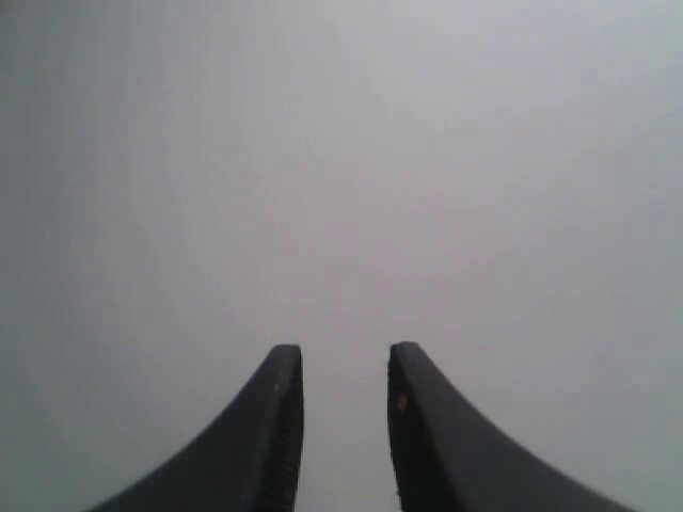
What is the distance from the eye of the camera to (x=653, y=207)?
1.426ft

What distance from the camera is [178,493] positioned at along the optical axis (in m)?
0.06

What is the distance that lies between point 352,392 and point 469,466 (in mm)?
384

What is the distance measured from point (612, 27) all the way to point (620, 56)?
0.03 metres

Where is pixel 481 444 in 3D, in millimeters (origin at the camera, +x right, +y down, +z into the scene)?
(21, 30, 77)

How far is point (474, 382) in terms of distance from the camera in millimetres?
433

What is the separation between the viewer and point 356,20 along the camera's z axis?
0.48 m

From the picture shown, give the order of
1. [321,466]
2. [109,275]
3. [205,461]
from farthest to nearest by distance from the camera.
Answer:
[109,275]
[321,466]
[205,461]

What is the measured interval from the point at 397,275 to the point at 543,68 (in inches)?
8.64

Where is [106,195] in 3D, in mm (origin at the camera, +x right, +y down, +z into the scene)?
(-213, -36, 482)

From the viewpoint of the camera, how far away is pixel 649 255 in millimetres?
431

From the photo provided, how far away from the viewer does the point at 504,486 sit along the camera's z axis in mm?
65

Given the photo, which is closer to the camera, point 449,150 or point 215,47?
point 449,150

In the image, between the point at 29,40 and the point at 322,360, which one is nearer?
the point at 322,360

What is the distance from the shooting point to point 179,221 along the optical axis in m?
0.47

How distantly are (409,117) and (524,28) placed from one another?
0.13 metres

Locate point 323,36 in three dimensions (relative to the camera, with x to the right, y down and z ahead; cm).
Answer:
(-1.5, -18.1, 48.1)

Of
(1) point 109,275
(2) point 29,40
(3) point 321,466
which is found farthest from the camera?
(2) point 29,40

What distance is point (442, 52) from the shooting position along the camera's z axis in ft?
1.54

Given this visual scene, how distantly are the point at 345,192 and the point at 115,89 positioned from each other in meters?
0.24

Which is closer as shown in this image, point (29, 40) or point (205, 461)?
point (205, 461)

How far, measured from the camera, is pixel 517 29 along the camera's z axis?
46.5 centimetres

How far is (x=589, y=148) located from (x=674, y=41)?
11.9 centimetres
